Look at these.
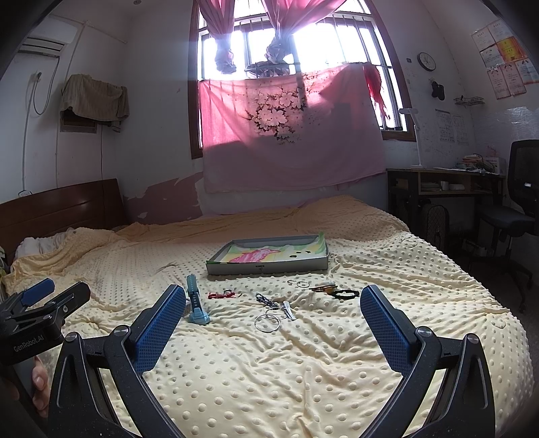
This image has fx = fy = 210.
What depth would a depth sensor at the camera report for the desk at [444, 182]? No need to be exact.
0.97m
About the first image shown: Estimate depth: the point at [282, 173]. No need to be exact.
1.41m
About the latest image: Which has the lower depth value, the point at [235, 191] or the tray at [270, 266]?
the tray at [270, 266]
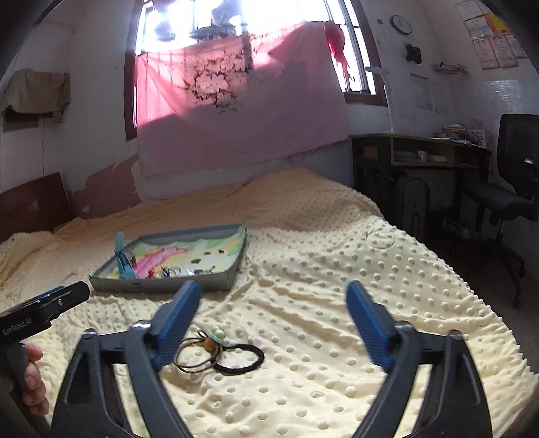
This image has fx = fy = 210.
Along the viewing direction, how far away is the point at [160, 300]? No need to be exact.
0.28m
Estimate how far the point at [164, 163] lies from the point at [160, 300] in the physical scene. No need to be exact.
1.12m
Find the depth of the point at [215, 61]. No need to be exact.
0.95m
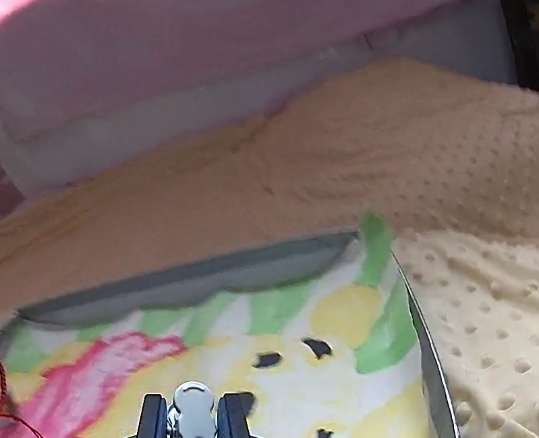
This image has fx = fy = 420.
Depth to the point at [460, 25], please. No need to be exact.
0.88m
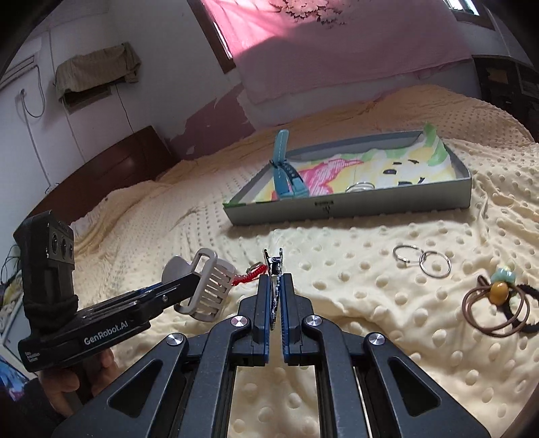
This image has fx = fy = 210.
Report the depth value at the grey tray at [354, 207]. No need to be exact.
0.22m
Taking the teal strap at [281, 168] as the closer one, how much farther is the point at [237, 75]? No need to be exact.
0.73m
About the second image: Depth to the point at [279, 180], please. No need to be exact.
0.93m
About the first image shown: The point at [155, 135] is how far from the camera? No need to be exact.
1.46m
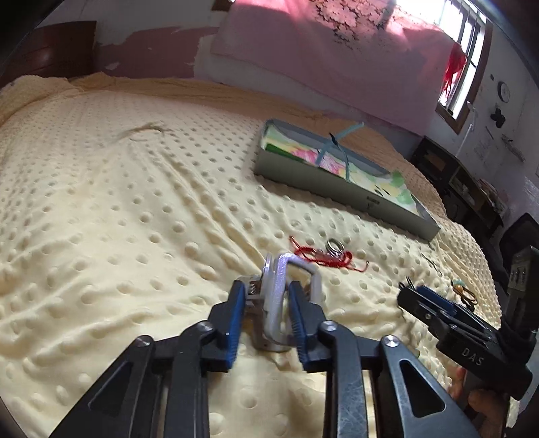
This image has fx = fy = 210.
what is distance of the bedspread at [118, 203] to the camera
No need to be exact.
0.14m
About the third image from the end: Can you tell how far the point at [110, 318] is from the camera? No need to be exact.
0.34m
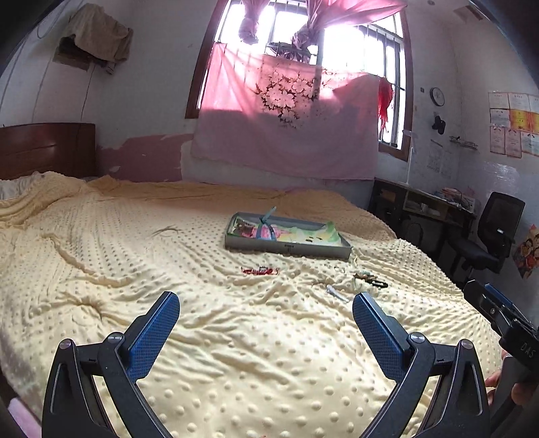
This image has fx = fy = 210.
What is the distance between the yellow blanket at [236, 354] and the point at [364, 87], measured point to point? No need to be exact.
1.79m
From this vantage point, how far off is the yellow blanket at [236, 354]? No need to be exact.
0.22m
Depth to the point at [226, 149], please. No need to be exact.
1.32m
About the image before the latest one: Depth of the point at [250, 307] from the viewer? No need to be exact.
0.11m
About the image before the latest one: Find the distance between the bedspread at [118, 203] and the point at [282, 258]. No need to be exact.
0.14m
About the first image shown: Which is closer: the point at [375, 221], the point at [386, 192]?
the point at [375, 221]
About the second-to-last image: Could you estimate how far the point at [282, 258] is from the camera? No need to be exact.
0.13m
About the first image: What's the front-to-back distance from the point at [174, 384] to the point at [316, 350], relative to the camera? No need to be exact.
0.08m
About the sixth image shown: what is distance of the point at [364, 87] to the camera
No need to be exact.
1.17m
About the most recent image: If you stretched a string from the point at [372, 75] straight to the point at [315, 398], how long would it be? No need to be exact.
1.92m
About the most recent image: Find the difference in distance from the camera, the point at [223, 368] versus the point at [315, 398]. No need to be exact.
0.04m
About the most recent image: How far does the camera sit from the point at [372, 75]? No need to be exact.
1.13m
